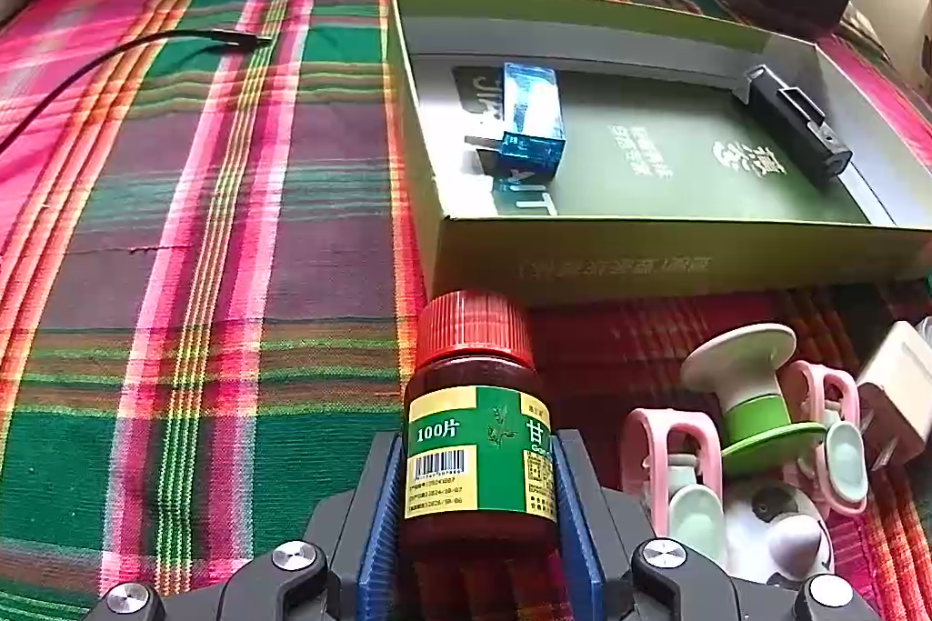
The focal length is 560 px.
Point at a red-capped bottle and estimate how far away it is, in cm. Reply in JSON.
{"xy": [480, 442], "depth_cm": 10.0}
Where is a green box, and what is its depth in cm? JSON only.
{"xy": [672, 195], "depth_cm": 19.9}
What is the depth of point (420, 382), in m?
0.11
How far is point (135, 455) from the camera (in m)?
0.12
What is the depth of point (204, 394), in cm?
13.1
